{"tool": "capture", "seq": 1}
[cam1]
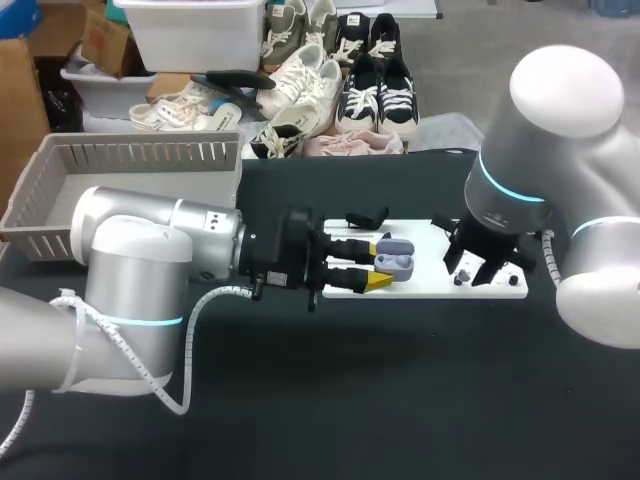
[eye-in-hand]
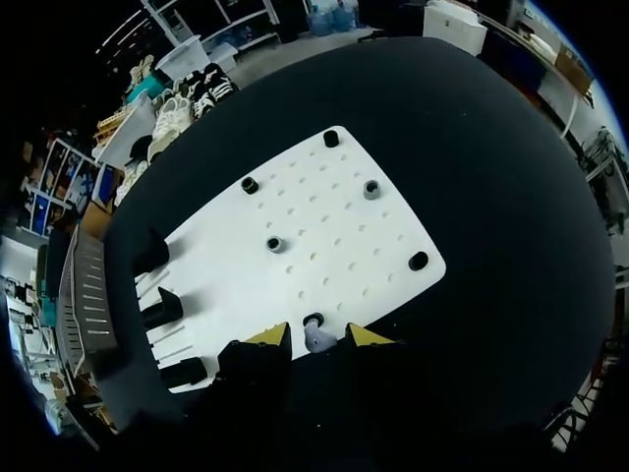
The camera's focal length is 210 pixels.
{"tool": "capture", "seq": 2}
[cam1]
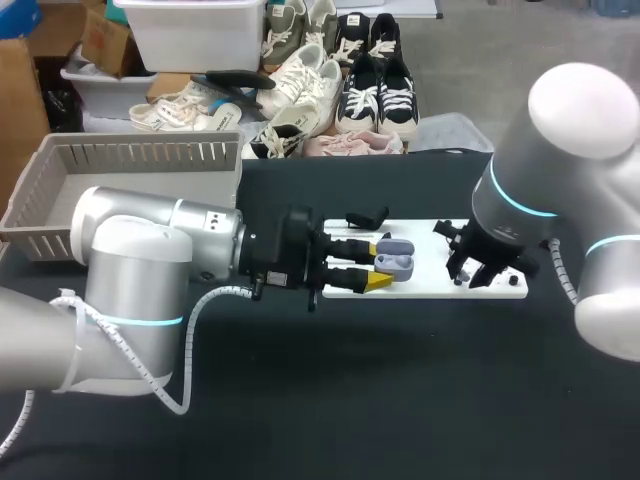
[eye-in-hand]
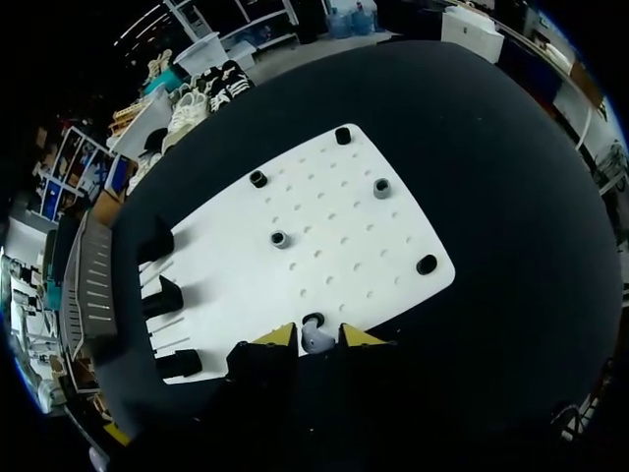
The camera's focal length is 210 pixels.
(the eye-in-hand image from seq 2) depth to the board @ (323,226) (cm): 14.6
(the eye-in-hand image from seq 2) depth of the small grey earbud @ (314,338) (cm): 9.4
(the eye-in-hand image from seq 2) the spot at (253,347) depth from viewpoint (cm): 8.4
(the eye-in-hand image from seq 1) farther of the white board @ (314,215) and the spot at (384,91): spot at (384,91)
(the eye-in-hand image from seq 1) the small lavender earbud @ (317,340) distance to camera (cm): 10.4
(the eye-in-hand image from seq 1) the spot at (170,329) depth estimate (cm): 15.9
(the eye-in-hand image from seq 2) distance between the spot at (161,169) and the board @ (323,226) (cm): 29.7
